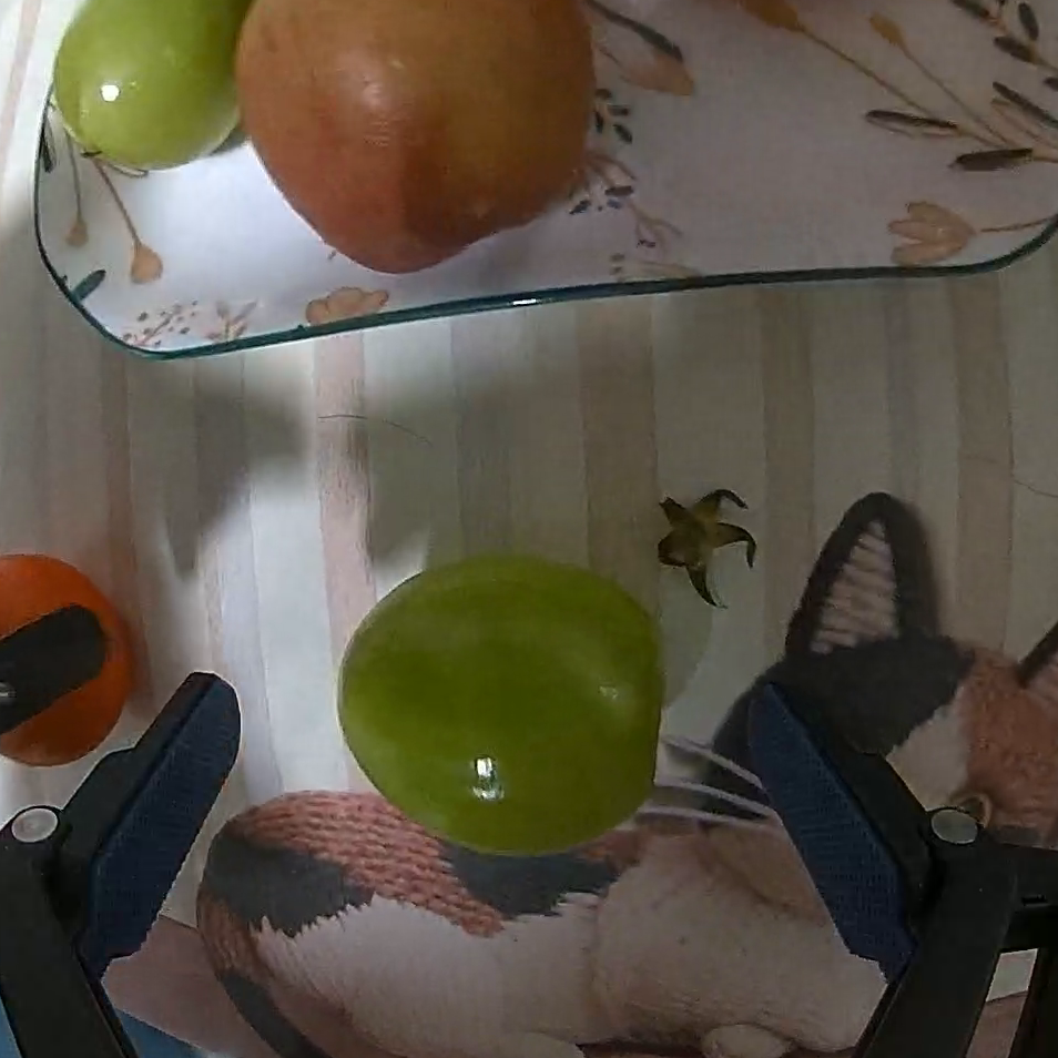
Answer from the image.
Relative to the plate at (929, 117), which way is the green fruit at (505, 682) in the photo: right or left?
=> left
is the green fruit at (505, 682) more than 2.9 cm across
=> yes
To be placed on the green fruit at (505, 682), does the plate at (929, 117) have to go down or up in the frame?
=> down
